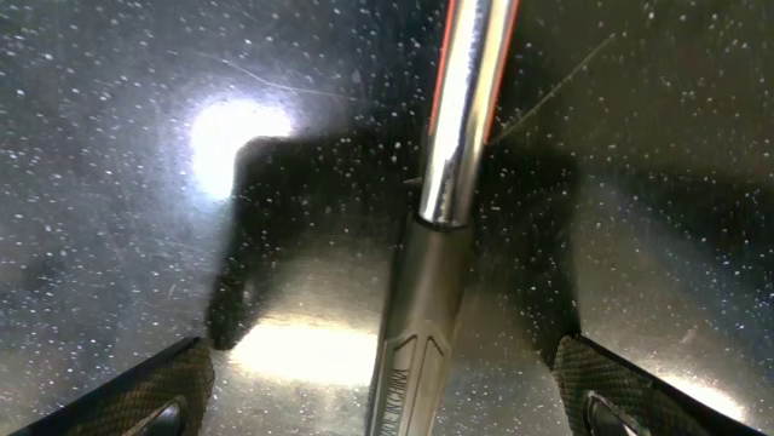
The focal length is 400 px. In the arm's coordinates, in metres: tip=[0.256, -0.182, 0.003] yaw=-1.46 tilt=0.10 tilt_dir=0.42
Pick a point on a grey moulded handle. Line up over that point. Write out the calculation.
Grey moulded handle: at (423, 316)
Going straight down, the gripper lands at: (386, 343)
Offset right in the image ~ 0.008 m
Offset up in the image ~ 0.012 m
Image right, in the arm's axes = (cos(yaw), sin(yaw)) = (cos(-1.46), sin(-1.46)) = (0.111, -0.994)
Image up, in the arm's axes = (-sin(yaw), cos(yaw)) = (0.994, 0.111)
Move = offset right * image right + offset up * image up = 0.008 * (0.111, -0.994) + 0.012 * (0.994, 0.111) = (0.013, -0.007) m
New position = tip + move = (0.256, -0.182) + (0.013, -0.007) = (0.269, -0.189) m
Length of the move = sqrt(0.013**2 + (-0.007)**2) = 0.015 m
Lined up before moving (within 0.02 m)? 0.015 < 0.02, so yes
